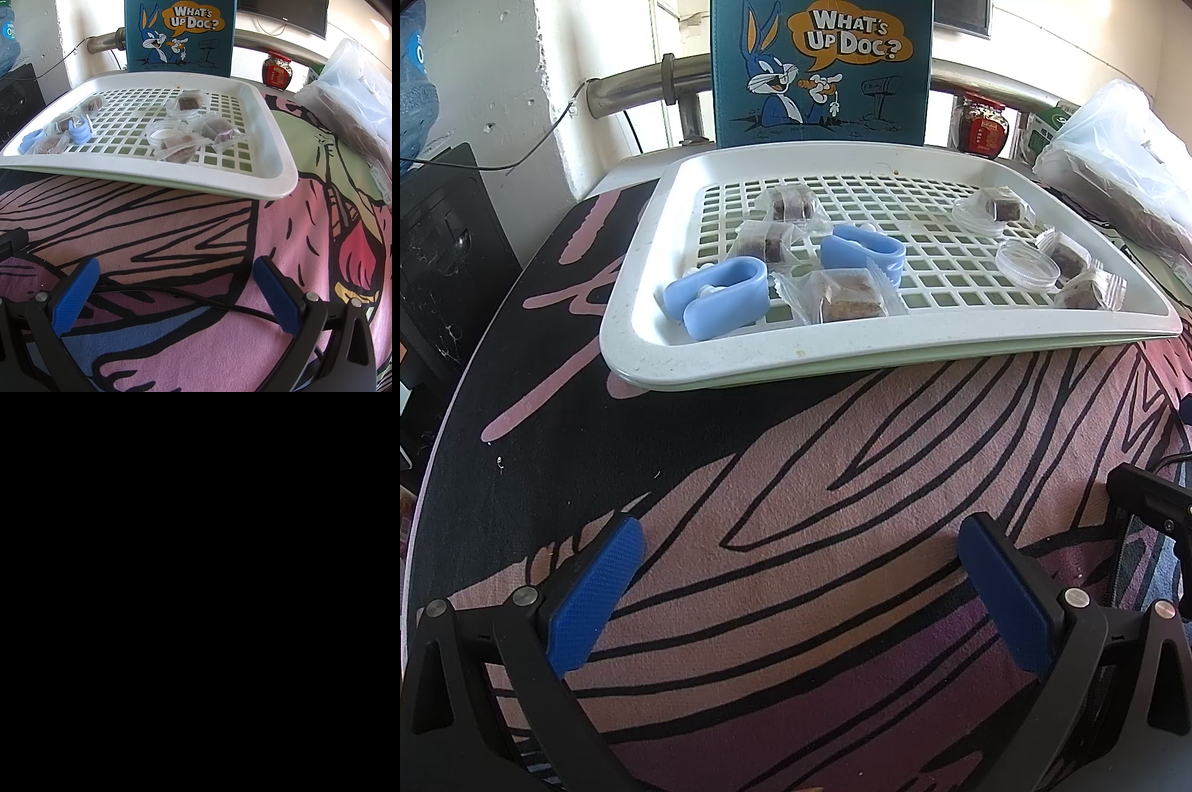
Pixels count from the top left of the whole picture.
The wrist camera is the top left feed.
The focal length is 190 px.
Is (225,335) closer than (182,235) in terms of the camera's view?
Yes

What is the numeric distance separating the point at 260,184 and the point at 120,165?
87 millimetres

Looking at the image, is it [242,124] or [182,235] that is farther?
[242,124]

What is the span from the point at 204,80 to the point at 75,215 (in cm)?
27.0

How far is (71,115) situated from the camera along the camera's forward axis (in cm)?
17.5

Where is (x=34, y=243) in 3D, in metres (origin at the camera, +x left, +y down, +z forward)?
(0.127, 0.037, 0.102)

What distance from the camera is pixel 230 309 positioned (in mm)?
92

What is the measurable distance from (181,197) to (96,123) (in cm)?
15.2

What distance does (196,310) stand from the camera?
3.59 inches

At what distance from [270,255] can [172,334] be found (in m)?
0.081

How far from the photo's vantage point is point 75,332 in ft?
0.231

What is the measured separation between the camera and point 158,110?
8.40 inches

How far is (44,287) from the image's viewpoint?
8.3cm

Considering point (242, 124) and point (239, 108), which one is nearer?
point (242, 124)

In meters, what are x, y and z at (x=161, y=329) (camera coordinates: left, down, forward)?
(0.017, 0.074, 0.082)

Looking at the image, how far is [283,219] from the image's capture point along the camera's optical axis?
13.6 cm

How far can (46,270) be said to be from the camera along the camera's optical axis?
3.60 inches
